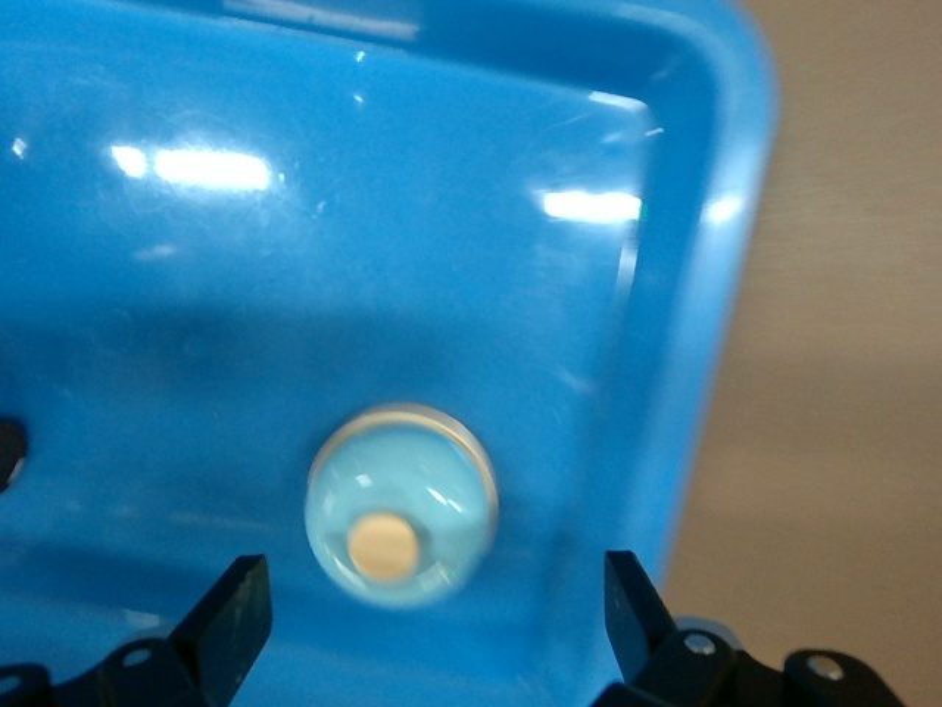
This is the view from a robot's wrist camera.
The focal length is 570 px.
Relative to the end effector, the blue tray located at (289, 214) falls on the left.
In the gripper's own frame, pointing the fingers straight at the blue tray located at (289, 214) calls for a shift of 2.0 inches left and 4.1 inches up.
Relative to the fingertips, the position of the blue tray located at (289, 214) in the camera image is higher.
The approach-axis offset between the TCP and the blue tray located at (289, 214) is 1.6 inches.
